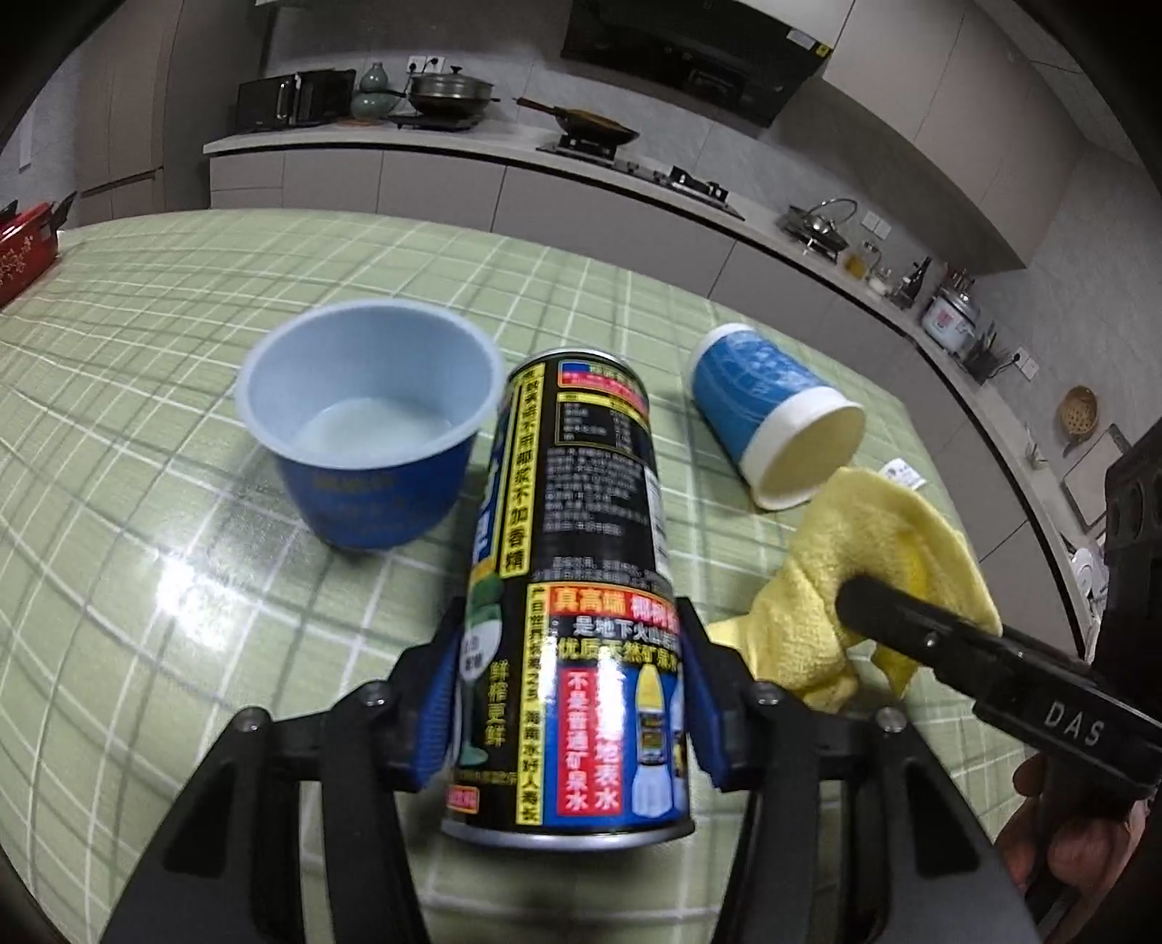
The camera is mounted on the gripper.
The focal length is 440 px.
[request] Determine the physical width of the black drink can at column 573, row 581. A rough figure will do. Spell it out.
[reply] two inches
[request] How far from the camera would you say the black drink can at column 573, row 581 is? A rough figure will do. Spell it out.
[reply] three inches
